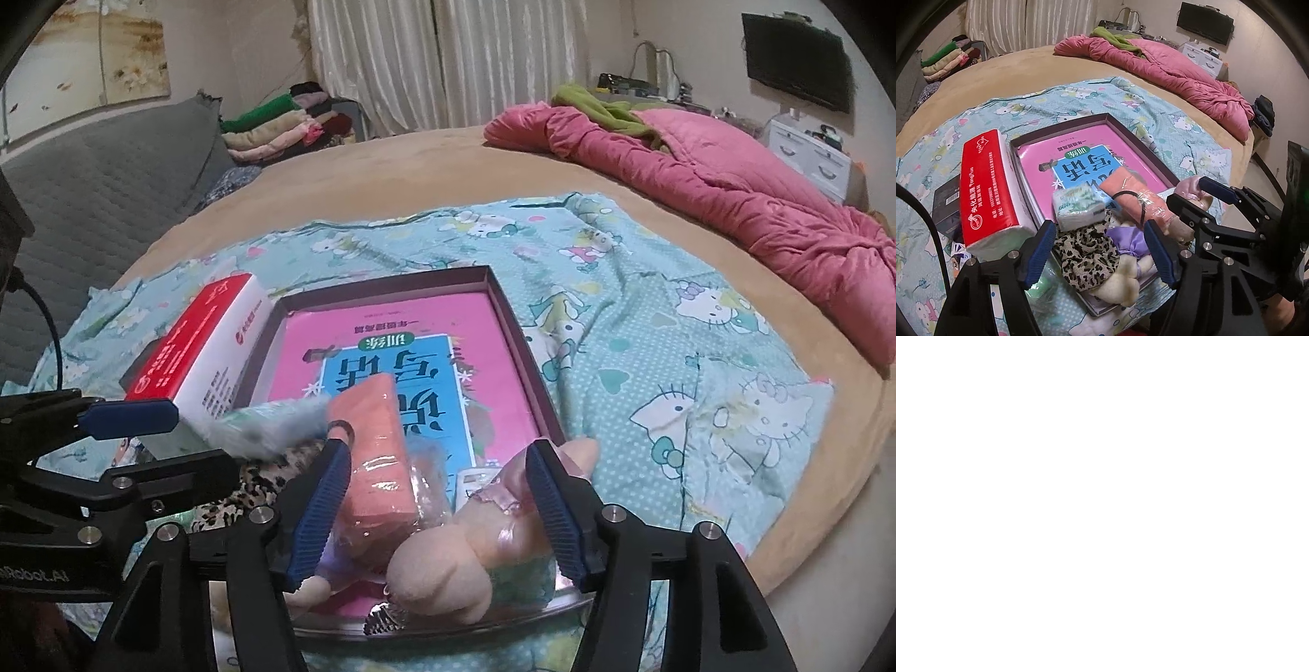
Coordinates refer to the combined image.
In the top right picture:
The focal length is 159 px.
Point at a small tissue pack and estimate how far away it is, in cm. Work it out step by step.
Pixel: (1078, 207)
Edge pixels: (1054, 214), (1102, 198)
Span in the image = √((1102 - 1054)² + (214 - 198)²) = 51 px
Physical span ≈ 5.7 cm
Depth = focal length · physical span / span in the image = 159 · 5.7 / 51 = 17.8 cm
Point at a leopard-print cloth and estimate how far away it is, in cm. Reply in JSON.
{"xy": [1087, 256], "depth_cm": 15.3}
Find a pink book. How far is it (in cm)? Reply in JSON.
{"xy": [1076, 157], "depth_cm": 28.6}
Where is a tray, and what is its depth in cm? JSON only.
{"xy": [1042, 176], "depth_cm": 25.0}
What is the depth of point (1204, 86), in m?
0.550
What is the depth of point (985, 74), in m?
0.589
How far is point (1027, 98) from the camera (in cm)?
41.5
